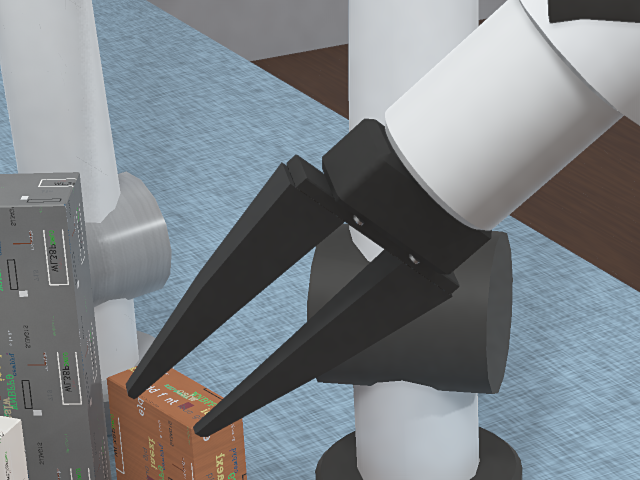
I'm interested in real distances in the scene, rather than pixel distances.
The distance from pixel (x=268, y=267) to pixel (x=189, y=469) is 1.4 ft.
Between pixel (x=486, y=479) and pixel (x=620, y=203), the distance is 8.3 ft.
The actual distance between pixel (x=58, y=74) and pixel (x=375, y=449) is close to 1.1 ft.
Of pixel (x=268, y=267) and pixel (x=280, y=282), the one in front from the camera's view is pixel (x=268, y=267).
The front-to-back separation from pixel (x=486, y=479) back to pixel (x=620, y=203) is 8.1 ft.
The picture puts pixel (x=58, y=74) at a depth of 4.9 ft.
